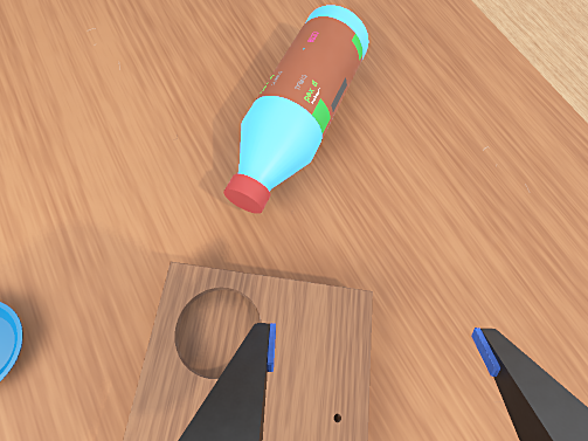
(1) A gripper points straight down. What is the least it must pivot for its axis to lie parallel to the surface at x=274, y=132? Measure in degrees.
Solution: 65 degrees
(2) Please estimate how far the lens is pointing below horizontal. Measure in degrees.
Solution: 70 degrees
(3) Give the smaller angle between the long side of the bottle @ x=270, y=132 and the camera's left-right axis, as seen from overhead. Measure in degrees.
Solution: 66 degrees
